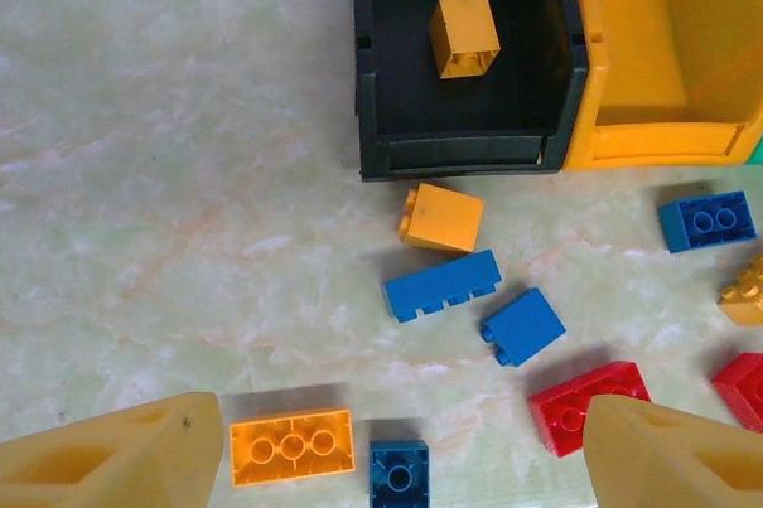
Q1. which direction does the orange brick at pixel (291, 449) need to be dragged to reach the black bin at pixel (460, 151), right or left?
A1. right

Q2. In the frame, which way do you look from the black bin at pixel (460, 151) to find the small blue brick at pixel (399, 474): down or up?
A2. down

Q3. To get the orange brick at pixel (291, 449) onto the black bin at pixel (460, 151), is the required image direction down or up?
A3. up

Q4. Moving the gripper 5cm ahead, are its fingertips left short of the orange brick at pixel (291, 449)? Reply YES or NO.
A4. YES

